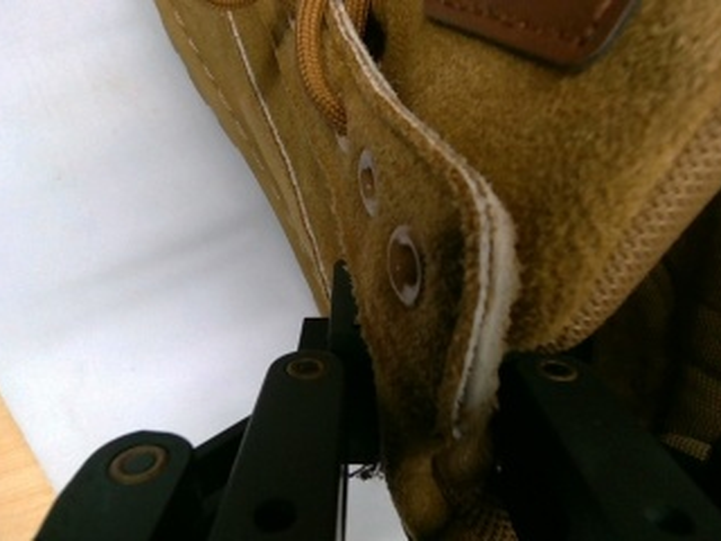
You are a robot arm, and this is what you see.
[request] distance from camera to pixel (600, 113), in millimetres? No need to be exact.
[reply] 62
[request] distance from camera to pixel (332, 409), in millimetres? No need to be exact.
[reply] 65
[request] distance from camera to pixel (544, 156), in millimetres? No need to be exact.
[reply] 68
